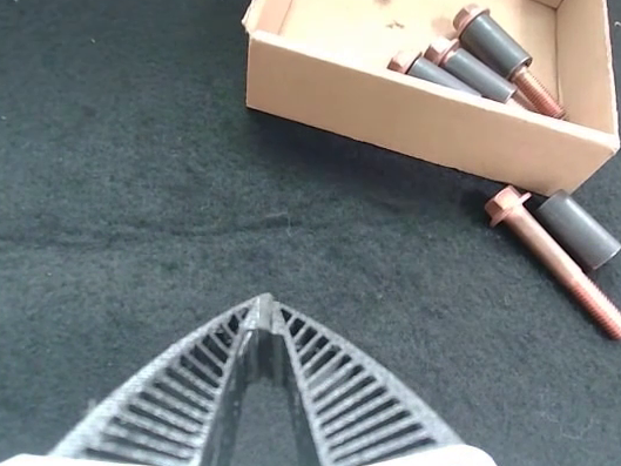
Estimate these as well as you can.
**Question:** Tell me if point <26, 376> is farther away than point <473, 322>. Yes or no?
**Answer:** No.

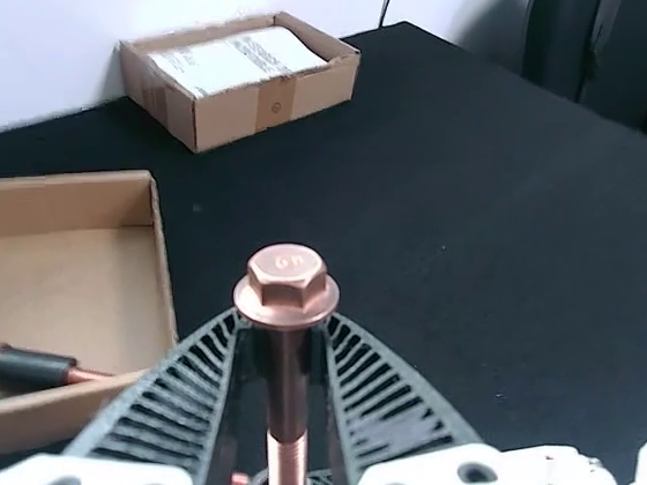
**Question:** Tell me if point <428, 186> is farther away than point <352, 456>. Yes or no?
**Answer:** Yes.

